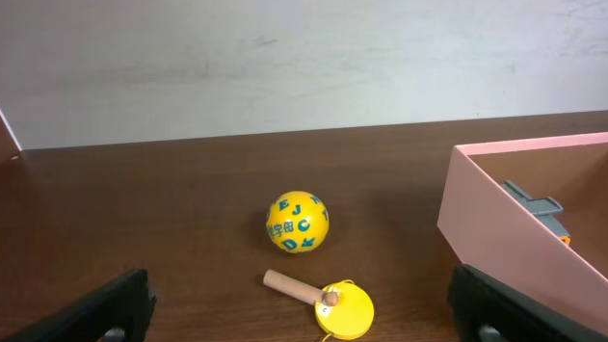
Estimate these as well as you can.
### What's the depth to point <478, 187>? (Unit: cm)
27.5

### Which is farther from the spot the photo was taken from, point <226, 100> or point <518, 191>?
point <226, 100>

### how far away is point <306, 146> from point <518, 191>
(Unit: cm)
33.6

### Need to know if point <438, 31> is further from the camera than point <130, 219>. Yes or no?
yes

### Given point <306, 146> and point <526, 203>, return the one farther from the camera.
point <306, 146>

